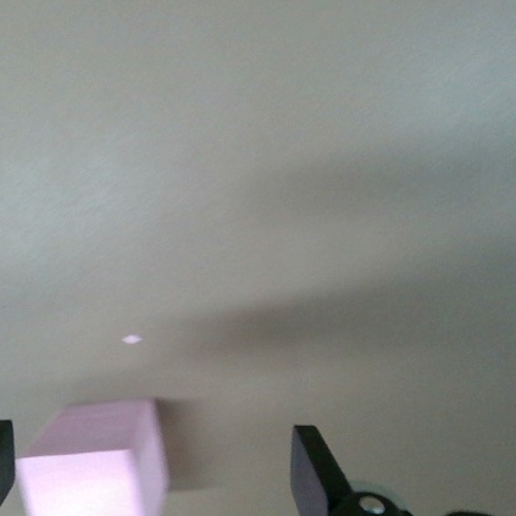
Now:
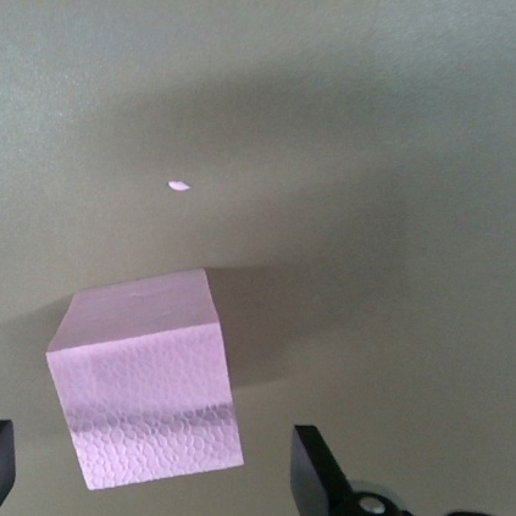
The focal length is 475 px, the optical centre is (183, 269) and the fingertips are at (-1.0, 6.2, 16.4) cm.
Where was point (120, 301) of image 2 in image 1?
[81, 421]
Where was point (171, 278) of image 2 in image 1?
[123, 405]
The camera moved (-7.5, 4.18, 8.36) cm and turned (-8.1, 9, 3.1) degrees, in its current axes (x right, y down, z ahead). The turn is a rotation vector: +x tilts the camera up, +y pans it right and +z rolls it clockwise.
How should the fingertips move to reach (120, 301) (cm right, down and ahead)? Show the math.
Match in image 1: (81, 421)
Lens distortion: small
Corrected for the turn = (81, 421) rotated by (8.1, -9, -3.1) degrees = (12, 362)
Disparity in x = 12 - 120 = -108 px
Pixels from centre = 12 - 183 = -171 px
Depth = (focal length * move right - pixels from centre * move ahead) / disparity = (475 * (-7.5) - (-171) * 8.36) / (-108) = (-3562.5 - (-1429.56)) / (-108) = -2132.94 / (-108) = 19.7 cm
Right of the camera = (x - centre x) * depth / focal length = (120 - 183) * 19.7 / 475 = -2.6 cm
Down from the camera = (y - centre y) * depth / focal length = (301 - 269) * 19.7 / 475 = 1.3 cm
From the fingertips = (right, down, depth) - fingertips = (-2.6, 1.3, 19.7) - (-1.0, 6.2, 16.4) = (-1.6, -4.9, 3.3) cm
Between the fingers? no
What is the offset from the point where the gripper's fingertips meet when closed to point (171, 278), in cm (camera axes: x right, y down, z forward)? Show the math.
Match in image 1: (123, 405)
Lens distortion: small
Corrected for the turn = (123, 405) rotated by (8.1, -9, -3.1) degrees = (54, 343)
Disparity in x = 54 - 171 = -117 px
Pixels from centre = 54 - 183 = -129 px
Depth = (focal length * move right - pixels from centre * move ahead) / disparity = (475 * (-7.5) - (-129) * 8.36) / (-117) = (-3562.5 - (-1078.44)) / (-117) = -2484.06 / (-117) = 21.2 cm
Right of the camera = (x - centre x) * depth / focal length = (171 - 183) * 21.2 / 475 = -0.5 cm
Down from the camera = (y - centre y) * depth / focal length = (278 - 269) * 21.2 / 475 = 0.4 cm
From the fingertips = (right, down, depth) - fingertips = (-0.5, 0.4, 21.2) - (-1.0, 6.2, 16.4) = (0.5, -5.8, 4.8) cm
Between the fingers? no
